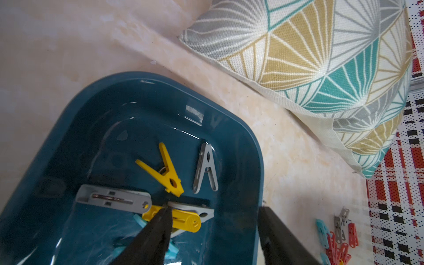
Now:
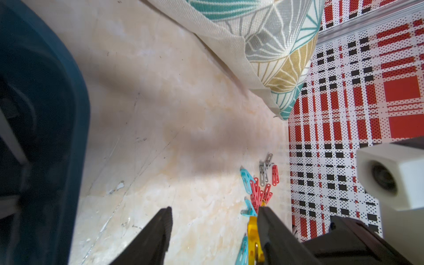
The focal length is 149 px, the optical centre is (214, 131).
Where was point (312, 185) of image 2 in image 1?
[408, 262]
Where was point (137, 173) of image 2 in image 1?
hidden
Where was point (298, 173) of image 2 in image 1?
[384, 241]
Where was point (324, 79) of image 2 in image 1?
[415, 131]
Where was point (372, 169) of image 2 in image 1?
moved
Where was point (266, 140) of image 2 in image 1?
[340, 193]
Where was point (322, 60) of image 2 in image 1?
[409, 110]
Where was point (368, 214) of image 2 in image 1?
out of view
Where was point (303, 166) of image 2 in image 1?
[392, 233]
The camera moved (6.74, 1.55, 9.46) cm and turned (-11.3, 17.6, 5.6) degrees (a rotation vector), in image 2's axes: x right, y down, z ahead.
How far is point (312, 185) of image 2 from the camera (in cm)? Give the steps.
In image 1: (408, 262)
Lens distortion: small, but non-square pixels can throw off triangulation
Depth by eye ≈ 60.9 cm
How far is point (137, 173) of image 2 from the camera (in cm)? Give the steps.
In image 1: hidden, so can't triangulate
Depth by eye ≈ 15.4 cm
